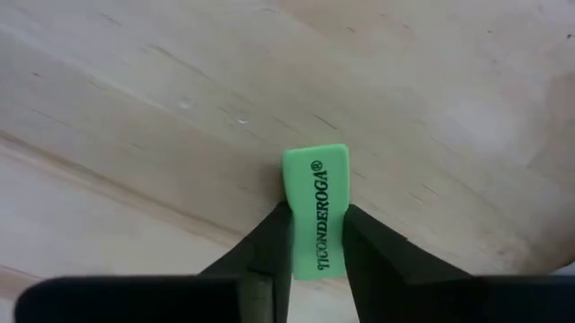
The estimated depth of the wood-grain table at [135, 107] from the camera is 10 centimetres.
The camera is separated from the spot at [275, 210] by 10 centimetres.
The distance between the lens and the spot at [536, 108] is 12 centimetres.
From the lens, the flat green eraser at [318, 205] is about 10 centimetres away.
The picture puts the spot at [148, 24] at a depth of 9 centimetres.
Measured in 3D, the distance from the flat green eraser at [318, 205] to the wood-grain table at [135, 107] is 7 centimetres.
